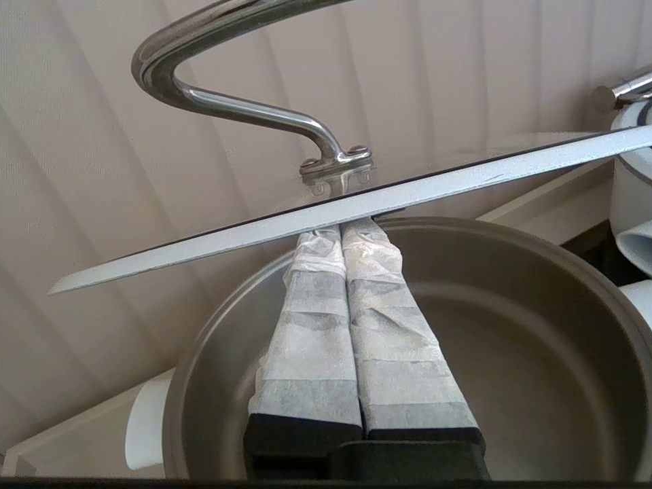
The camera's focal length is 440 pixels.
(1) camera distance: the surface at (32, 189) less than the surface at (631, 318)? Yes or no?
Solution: No.
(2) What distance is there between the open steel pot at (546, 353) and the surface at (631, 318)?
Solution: Around 8.6 cm.
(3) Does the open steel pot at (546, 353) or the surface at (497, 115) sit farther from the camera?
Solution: The surface at (497, 115), by depth.
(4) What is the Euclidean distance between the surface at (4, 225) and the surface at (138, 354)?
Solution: approx 19.2 cm
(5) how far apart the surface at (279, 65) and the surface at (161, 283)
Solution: Around 25.5 cm.
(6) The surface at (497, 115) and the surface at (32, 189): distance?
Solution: That's roughly 49.7 cm.
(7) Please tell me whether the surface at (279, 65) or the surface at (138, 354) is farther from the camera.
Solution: The surface at (138, 354) is deeper.
